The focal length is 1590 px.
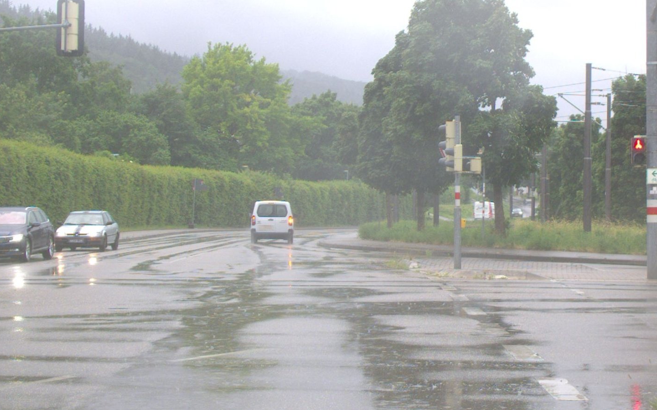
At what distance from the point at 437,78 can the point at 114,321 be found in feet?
113

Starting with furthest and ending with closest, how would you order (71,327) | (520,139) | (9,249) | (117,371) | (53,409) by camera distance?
1. (520,139)
2. (9,249)
3. (71,327)
4. (117,371)
5. (53,409)

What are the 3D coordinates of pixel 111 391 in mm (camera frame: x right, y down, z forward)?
(-1692, 1448, 12467)

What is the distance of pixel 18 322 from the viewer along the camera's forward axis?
19.2 meters

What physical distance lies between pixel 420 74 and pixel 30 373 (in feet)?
132

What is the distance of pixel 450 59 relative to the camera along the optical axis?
174ft

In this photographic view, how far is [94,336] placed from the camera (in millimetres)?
17302

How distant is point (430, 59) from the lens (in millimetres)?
53306

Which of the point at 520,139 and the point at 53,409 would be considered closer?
the point at 53,409

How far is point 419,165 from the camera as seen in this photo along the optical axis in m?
63.4

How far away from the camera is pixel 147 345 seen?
16236 mm

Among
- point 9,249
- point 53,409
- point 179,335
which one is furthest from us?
point 9,249

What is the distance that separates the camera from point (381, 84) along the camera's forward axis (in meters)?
65.0

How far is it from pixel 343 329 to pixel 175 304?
14.2 ft

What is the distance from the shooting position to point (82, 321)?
19.3m

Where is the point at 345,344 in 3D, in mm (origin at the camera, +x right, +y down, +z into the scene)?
(181, 1449, 16638)

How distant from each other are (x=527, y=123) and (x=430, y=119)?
11.4 feet

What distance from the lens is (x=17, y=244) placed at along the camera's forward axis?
137ft

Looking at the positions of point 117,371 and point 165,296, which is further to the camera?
point 165,296

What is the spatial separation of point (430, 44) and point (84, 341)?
1490 inches

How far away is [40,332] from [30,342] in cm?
120

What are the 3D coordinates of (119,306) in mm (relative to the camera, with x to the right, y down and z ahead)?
(-2912, 1410, 22271)

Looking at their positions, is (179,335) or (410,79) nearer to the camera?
(179,335)
